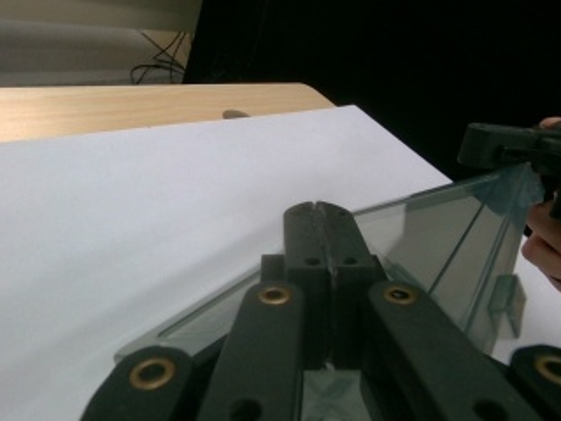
Query: Quick one: depth of the point at (535, 293) (m)? Format: JSON
Result: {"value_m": 0.440}
Query: Tell me the distance from the viewpoint to the point at (39, 285). (Unit: m) Format: JSON
Result: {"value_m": 0.203}
Query: Which of the point at (28, 209) and the point at (128, 25) is at the front, depth-wise? Format: JSON
Result: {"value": "point at (28, 209)"}
Query: If I'm looking through this camera, how far away is the point at (163, 88) (m)? Format: JSON
Result: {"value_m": 0.461}
Query: Give me the depth of the point at (309, 174). (Unit: m) Format: JSON
Result: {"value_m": 0.413}
Query: Estimate how far from the lens the point at (335, 181) is. (Unit: m) Format: JSON
Result: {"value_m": 0.427}
